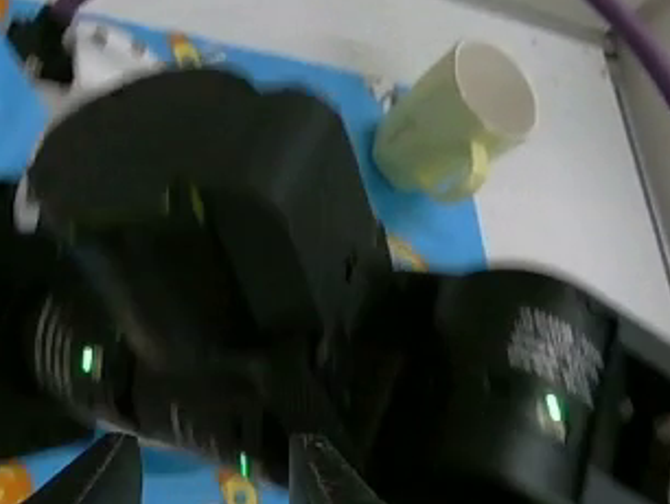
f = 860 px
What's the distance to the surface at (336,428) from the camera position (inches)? 8.3 inches
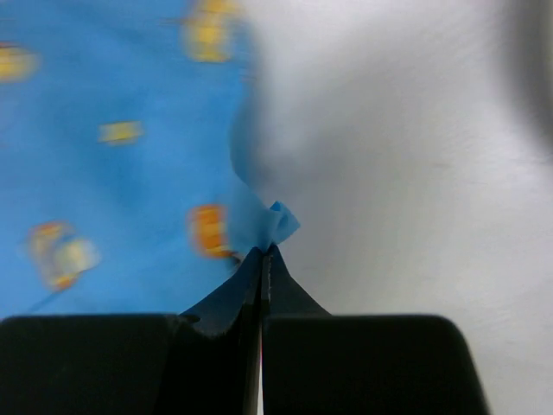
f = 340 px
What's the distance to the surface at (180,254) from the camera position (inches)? 7.6 inches
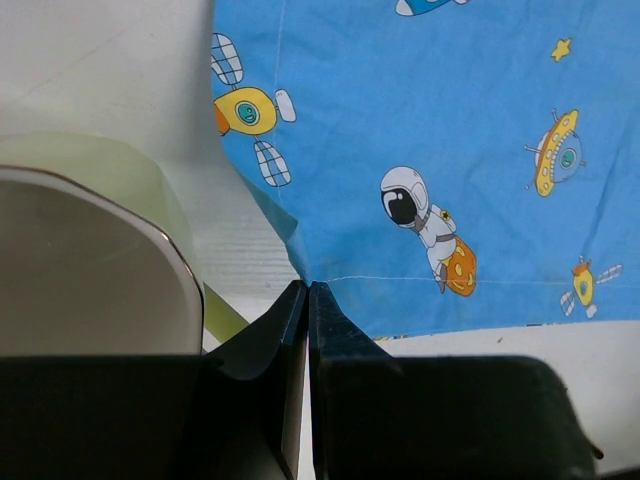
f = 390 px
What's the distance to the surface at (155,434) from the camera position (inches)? 1.2 inches
